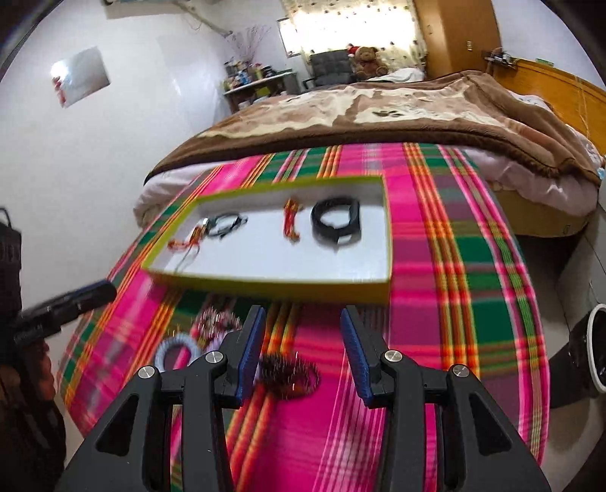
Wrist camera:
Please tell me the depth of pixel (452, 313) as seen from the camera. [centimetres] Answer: Roughly 15.1 cm.
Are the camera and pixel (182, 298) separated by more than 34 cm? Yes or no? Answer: no
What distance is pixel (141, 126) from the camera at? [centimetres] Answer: The depth is 120.5 cm.
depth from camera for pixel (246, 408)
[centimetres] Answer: Around 13.9 cm.
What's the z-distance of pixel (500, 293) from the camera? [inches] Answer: Approximately 5.6 in.
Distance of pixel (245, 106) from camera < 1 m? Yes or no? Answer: no
